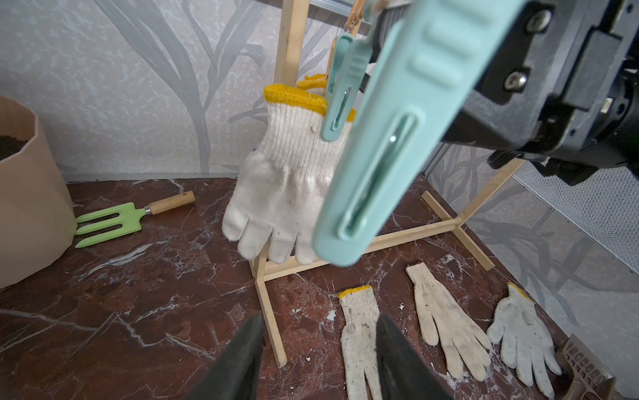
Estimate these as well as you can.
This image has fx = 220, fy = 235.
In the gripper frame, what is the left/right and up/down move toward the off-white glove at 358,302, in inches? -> right by 3.0 in, down by 10.6 in
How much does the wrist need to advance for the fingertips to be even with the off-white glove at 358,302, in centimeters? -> about 23.7 cm
